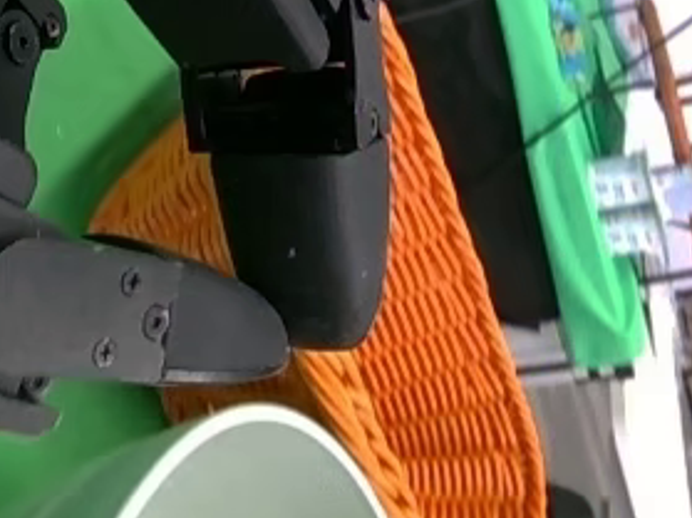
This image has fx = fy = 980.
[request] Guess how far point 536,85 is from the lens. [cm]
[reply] Seen from the camera, point 536,85 lies at a depth of 92.3 centimetres.
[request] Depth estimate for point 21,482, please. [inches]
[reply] The estimated depth of point 21,482 from the camera is 11.3 inches.
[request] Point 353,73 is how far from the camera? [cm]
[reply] The camera is separated from point 353,73 by 13.3 centimetres.
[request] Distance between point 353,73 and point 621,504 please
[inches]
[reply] In the real scene, point 353,73 and point 621,504 are separated by 44.6 inches, point to point.
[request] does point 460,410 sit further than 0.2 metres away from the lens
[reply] Yes
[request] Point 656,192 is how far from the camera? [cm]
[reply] Looking through the camera, point 656,192 is about 101.6 centimetres away.
